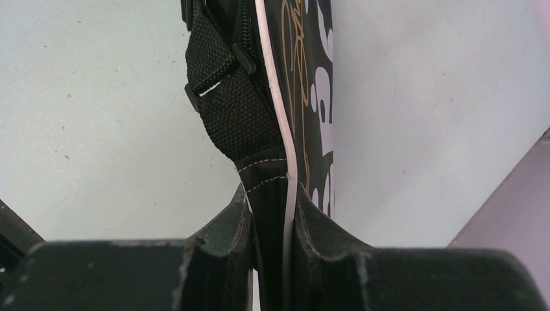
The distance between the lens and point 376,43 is 0.34 m.
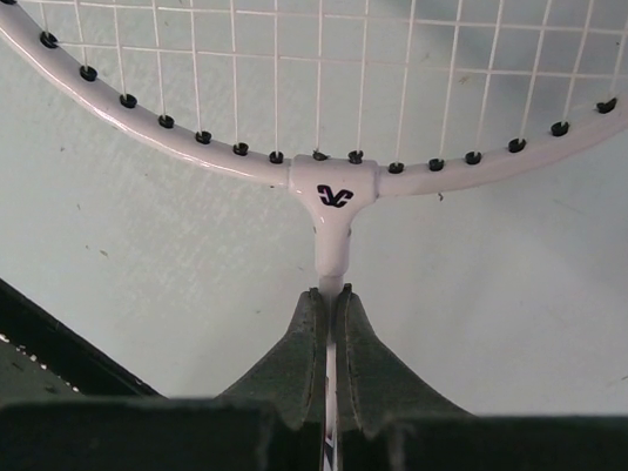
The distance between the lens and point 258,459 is 0.03 m.
